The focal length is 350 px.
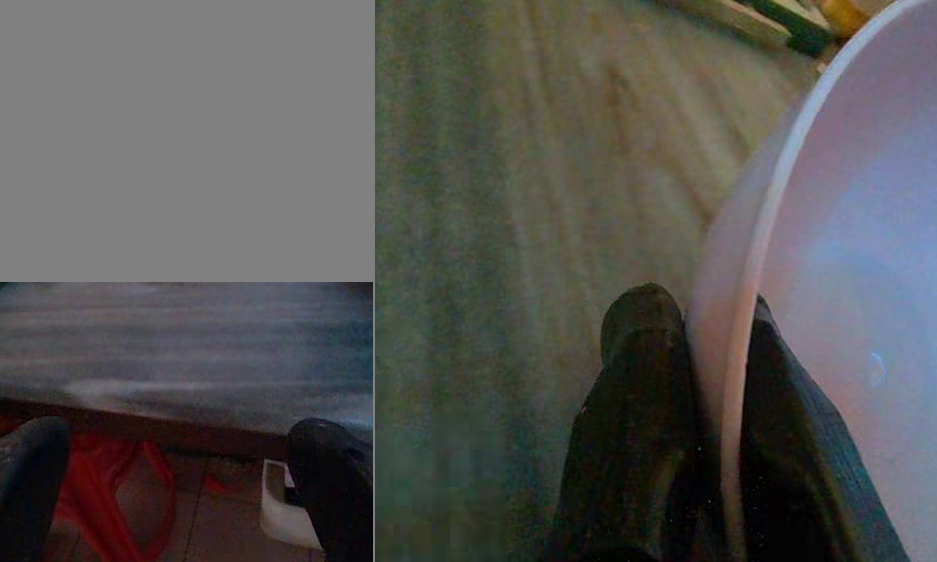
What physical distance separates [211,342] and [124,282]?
9.4cm

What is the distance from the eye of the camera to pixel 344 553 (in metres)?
0.08

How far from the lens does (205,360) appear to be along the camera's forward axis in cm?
18.1

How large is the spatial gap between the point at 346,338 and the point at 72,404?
0.482 feet

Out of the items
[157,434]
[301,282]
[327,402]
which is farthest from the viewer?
[301,282]

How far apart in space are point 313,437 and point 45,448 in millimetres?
66

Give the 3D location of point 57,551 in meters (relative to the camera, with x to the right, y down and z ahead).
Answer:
(-0.289, 0.290, 0.757)

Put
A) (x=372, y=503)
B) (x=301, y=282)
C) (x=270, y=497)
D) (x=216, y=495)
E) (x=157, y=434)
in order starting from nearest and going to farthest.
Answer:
(x=372, y=503)
(x=157, y=434)
(x=301, y=282)
(x=270, y=497)
(x=216, y=495)

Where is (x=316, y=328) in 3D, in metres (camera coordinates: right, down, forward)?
(0.069, -0.050, 0.191)

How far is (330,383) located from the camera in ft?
0.54

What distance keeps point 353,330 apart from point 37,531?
0.18m

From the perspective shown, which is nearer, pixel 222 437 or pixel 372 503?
pixel 372 503

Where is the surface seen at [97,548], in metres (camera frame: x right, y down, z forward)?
(-0.149, 0.210, 0.569)

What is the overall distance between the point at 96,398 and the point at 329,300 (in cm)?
14.6

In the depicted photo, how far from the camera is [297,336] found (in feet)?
0.62

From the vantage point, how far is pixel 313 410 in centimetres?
15.5

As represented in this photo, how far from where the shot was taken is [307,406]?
0.516 ft

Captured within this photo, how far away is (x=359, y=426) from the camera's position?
15.0cm

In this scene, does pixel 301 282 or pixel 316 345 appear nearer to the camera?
pixel 316 345

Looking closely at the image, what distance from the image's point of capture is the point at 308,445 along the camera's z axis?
0.09 meters

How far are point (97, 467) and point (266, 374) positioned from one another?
0.33 m

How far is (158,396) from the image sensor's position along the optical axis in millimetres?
168
